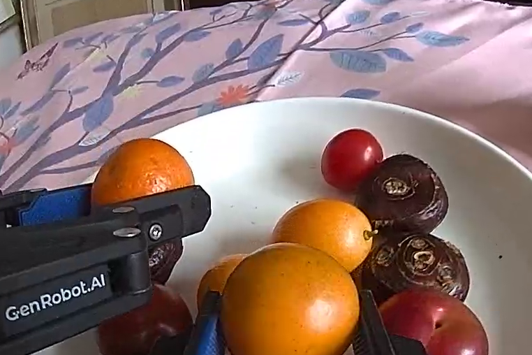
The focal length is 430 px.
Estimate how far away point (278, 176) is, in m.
0.233
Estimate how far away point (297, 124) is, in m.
0.237
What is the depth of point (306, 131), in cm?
23.6
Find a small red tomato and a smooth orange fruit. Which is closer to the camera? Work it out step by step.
Small red tomato: at (351, 155), depth ≈ 20.4 cm
Smooth orange fruit: at (289, 300), depth ≈ 10.1 cm
Comparison: 10.1 < 20.4
Answer: smooth orange fruit
